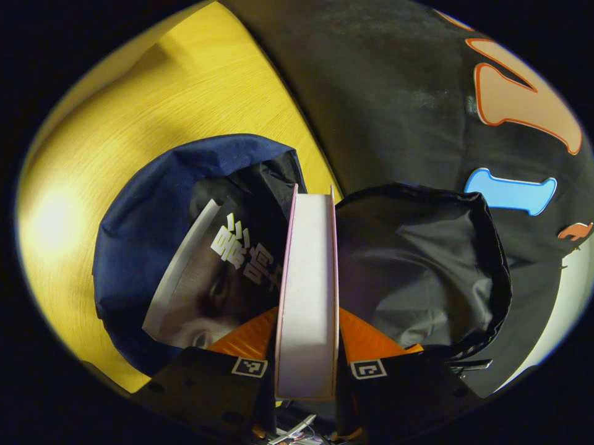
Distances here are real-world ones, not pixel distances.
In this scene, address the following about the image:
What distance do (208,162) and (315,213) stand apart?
0.10 m

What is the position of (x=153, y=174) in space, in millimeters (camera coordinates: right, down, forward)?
(-109, -41, 116)

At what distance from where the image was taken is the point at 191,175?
153mm

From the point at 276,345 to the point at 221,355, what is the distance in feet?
0.10

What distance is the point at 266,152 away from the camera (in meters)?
0.17

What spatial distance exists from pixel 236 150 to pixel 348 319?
0.17 metres

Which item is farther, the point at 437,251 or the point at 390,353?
the point at 437,251

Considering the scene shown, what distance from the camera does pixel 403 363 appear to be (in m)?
0.05

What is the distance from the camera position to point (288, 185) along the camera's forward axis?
0.22 metres

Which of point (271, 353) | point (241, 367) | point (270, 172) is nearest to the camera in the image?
point (241, 367)

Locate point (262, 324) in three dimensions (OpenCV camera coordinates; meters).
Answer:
(-0.022, 0.069, 0.103)

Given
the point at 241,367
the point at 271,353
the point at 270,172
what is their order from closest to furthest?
1. the point at 241,367
2. the point at 271,353
3. the point at 270,172

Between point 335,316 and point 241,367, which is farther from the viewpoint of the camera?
point 335,316

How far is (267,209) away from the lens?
0.23 metres

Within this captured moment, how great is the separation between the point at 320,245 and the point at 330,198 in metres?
0.05

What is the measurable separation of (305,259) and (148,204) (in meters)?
0.13

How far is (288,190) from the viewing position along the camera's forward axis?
22.3 cm

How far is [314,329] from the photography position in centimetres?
9.3

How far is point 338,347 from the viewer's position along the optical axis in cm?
8.4

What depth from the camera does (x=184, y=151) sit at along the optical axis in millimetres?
130

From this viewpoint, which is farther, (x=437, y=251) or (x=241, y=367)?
(x=437, y=251)

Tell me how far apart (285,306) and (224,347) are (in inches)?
1.77

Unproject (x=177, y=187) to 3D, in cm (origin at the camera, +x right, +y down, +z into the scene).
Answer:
(-10.2, -3.4, 14.5)
